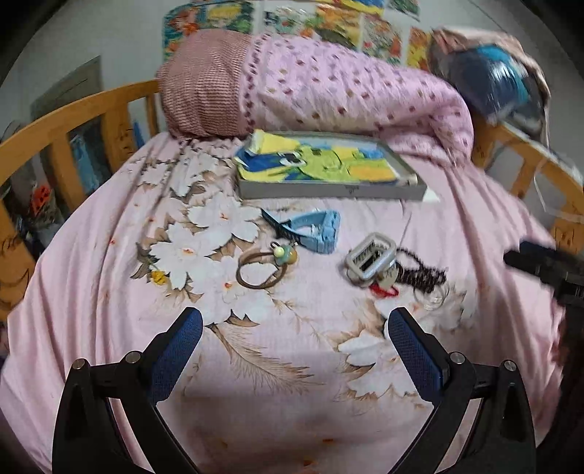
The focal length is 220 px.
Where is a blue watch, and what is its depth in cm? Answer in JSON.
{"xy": [321, 241], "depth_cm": 25.2}
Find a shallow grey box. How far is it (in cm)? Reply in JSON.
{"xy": [410, 186], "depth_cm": 35.2}
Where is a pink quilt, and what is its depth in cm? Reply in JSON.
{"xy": [292, 380], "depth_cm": 15.7}
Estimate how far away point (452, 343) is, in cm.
17.9
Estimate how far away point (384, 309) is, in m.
0.216
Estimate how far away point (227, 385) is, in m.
0.149
